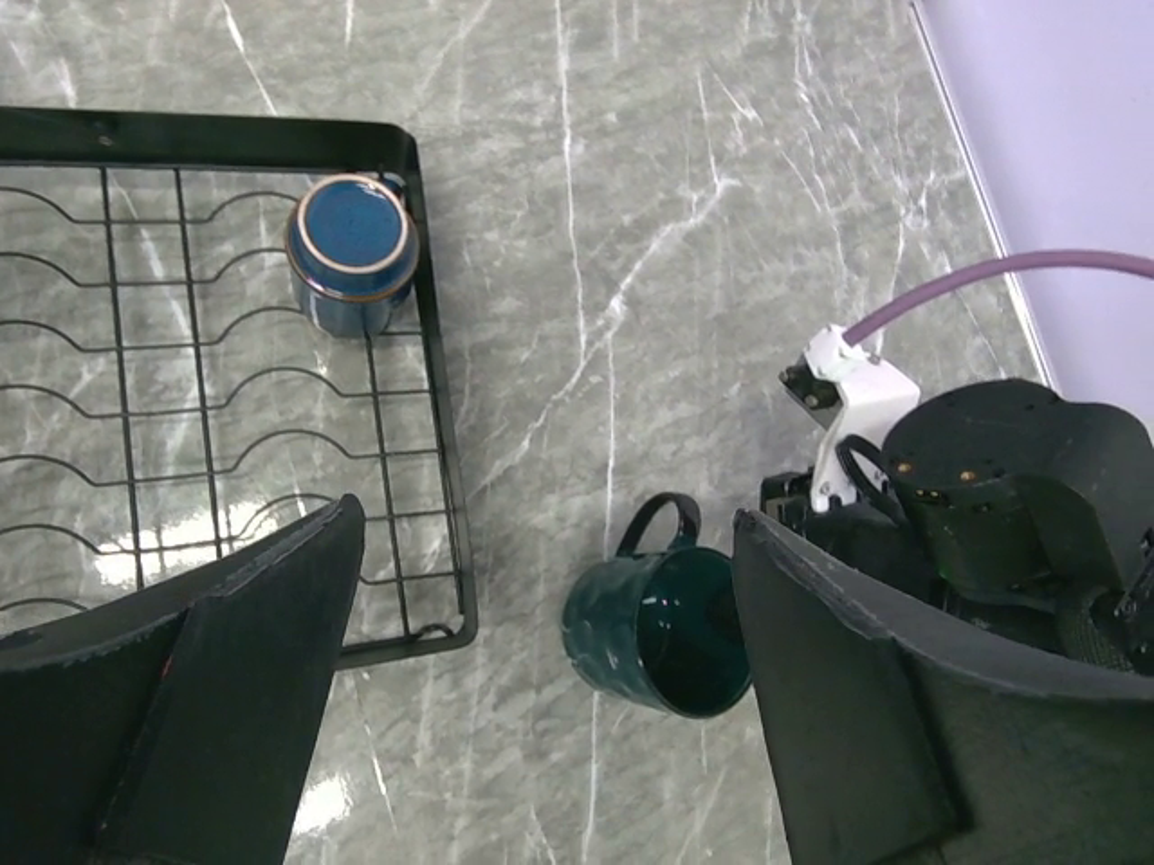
What width must the gripper clear to close on the small navy mug located at (350, 235)? Roughly is fine.
6 centimeters.
What depth would a depth sensor at the camera report for the dish rack? Roughly is fine.
39 centimeters.
Estimate depth: the small navy mug located at (350, 235). Roughly is fine.
33 centimeters.
